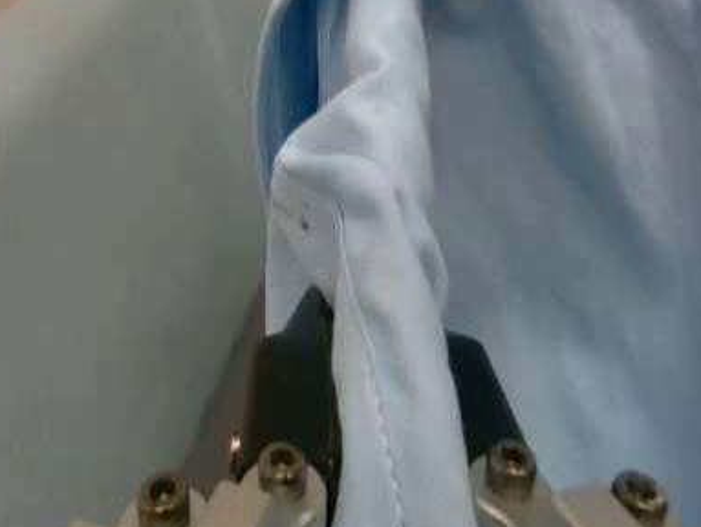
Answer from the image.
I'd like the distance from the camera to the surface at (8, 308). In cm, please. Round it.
Approx. 48 cm
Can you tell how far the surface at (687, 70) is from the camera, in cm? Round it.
Approx. 18 cm
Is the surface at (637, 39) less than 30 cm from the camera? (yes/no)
Yes
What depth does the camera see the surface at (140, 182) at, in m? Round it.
Approx. 0.65 m
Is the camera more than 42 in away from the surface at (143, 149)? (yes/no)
No
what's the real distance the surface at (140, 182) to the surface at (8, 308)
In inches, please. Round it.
Approx. 8 in
